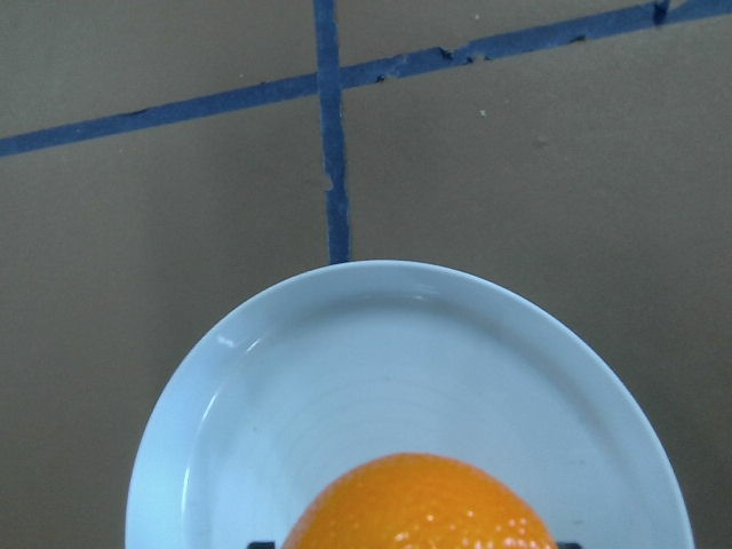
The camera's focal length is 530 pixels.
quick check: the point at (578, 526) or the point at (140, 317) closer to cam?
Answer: the point at (578, 526)
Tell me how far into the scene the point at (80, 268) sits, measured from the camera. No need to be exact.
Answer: 245 millimeters
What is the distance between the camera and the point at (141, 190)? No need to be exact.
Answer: 242 millimeters
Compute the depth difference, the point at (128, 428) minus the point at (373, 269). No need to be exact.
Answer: 38 millimeters
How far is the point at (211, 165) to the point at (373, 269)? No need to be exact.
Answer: 96 millimeters
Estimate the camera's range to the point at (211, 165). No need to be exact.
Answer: 234 millimeters
